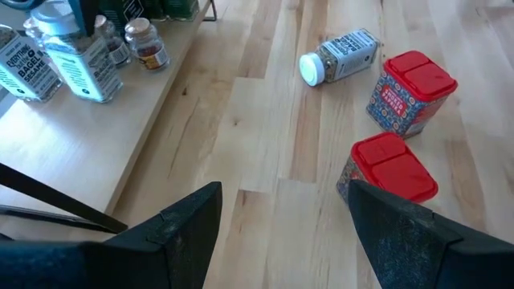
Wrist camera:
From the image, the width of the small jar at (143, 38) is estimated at 3.9 cm.
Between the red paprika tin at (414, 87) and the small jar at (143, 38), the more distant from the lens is the small jar.
